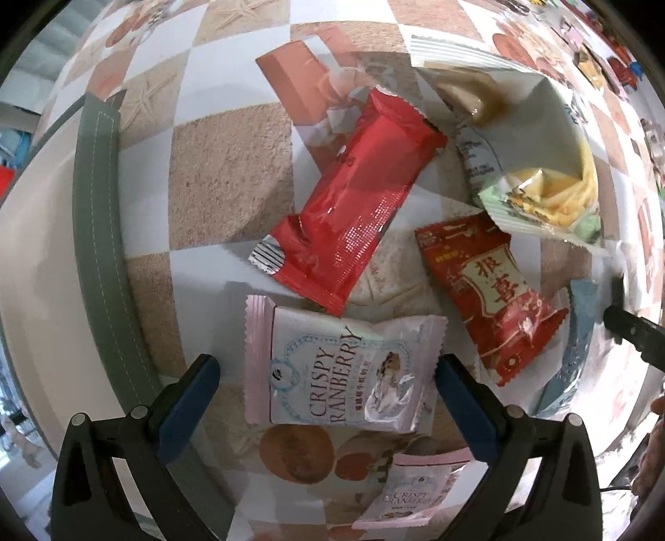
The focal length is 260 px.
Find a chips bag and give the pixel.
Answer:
[536, 166]

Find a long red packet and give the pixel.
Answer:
(353, 204)

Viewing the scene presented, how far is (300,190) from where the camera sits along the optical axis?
8.6 cm

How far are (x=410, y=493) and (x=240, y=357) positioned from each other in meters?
0.114

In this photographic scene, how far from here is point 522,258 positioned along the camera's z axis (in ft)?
0.289

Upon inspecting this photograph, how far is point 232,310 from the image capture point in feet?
0.297

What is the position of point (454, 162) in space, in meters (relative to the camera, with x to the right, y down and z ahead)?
(0.050, -0.048, 0.084)

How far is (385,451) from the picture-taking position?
9.7 cm

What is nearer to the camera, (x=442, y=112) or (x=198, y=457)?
(x=442, y=112)

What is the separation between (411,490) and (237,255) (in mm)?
142

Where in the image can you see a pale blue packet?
(577, 345)

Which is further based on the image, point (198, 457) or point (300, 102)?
point (198, 457)

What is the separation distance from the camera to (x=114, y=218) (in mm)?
84

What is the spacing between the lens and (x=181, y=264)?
0.290 feet

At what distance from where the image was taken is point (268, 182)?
0.283ft

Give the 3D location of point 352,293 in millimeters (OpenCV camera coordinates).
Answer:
(9, 3, 89)

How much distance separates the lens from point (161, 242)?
3.45 inches

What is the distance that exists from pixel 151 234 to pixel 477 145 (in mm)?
139

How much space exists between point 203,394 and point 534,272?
149 mm

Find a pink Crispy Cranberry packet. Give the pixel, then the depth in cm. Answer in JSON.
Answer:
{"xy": [341, 370], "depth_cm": 9.0}
